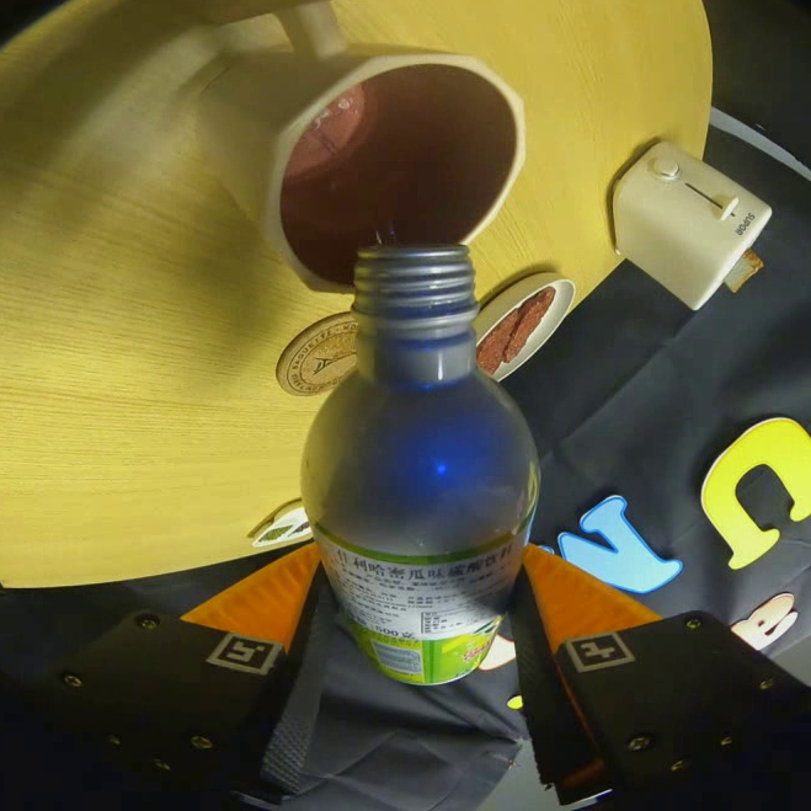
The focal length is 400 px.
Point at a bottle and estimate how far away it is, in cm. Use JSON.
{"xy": [420, 455], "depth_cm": 8.3}
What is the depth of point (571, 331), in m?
0.74
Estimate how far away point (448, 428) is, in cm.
8.5
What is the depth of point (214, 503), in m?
0.43
